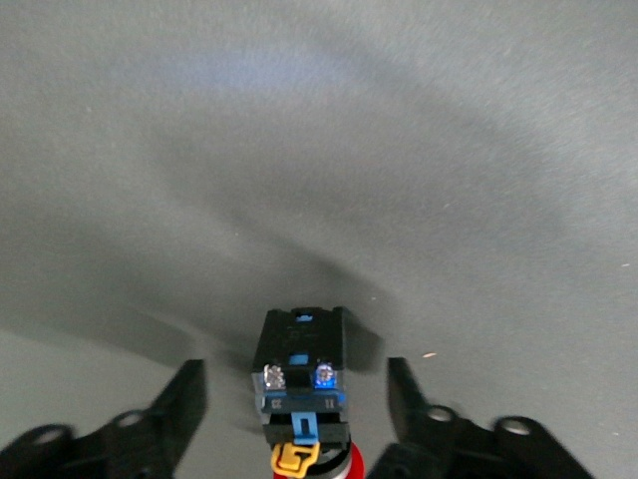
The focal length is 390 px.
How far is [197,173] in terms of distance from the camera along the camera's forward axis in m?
0.125

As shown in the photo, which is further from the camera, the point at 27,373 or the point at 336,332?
the point at 27,373

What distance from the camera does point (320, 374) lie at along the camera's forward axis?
0.386ft

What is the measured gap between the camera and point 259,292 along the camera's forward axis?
14.4cm

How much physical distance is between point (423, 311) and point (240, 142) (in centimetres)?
8.9

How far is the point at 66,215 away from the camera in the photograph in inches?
5.25

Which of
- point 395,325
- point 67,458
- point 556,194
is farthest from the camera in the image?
point 395,325

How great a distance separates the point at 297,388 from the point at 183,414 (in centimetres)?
4.4

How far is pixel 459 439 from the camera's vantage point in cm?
10.2

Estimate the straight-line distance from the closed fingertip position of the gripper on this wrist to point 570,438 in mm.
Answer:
124

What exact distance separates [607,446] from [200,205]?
0.202 m

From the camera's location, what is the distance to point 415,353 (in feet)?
0.503

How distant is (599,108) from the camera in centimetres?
11.1

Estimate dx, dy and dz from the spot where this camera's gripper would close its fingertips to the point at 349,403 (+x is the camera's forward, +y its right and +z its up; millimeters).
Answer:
(3, 22, -7)

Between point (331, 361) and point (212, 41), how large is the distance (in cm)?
10.0

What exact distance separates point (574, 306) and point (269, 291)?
0.113 metres

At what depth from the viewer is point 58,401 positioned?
175mm

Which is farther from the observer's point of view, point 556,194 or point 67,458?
point 556,194

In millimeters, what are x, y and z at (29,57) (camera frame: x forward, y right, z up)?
(112, -85, 54)

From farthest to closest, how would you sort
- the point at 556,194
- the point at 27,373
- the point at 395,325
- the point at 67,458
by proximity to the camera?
the point at 27,373 > the point at 395,325 > the point at 556,194 > the point at 67,458

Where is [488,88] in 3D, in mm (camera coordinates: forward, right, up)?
(110, 48, 45)

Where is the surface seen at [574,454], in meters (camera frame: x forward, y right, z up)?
(0.175, 0.115, -0.096)

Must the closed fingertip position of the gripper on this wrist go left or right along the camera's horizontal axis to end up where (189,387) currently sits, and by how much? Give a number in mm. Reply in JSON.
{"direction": "left", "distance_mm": 37}

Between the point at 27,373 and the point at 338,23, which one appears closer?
the point at 338,23

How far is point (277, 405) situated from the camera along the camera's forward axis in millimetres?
123

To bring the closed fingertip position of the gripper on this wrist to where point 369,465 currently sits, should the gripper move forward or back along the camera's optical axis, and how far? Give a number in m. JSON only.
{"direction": "forward", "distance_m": 0.020}

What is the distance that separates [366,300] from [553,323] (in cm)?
7.2
